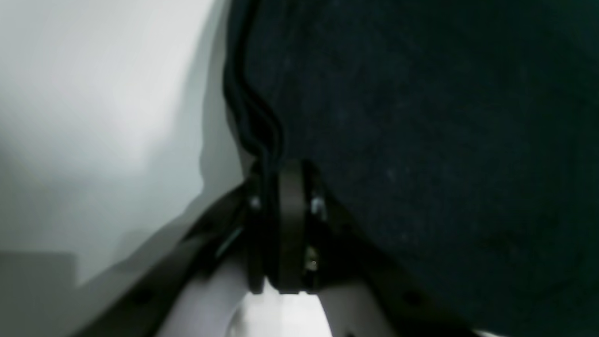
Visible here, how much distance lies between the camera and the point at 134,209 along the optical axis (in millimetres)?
111

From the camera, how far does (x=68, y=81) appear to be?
0.114m

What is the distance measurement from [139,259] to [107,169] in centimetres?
3.5

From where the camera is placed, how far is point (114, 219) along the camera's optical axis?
0.108 metres

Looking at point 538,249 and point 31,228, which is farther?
point 538,249

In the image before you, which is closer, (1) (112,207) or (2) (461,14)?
(1) (112,207)

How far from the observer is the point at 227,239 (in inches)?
3.12

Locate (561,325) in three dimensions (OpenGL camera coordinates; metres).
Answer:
(0.115, -0.070, -0.140)

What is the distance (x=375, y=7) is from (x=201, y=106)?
8.9 cm

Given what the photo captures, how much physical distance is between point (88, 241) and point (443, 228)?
0.141 metres

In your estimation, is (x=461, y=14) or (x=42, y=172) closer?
(x=42, y=172)

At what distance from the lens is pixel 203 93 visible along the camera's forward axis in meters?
0.127

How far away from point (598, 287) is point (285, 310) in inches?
5.67

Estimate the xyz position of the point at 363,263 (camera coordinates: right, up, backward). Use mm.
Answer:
(14, -22, -72)

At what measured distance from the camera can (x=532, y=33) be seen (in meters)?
0.167

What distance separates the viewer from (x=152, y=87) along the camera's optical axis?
12.1 cm

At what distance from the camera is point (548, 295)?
14.3cm

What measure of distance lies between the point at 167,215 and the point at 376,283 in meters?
0.081

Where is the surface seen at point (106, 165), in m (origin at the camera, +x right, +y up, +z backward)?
(-0.071, 0.001, -0.111)

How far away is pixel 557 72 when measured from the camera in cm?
16.7

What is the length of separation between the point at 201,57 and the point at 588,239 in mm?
195
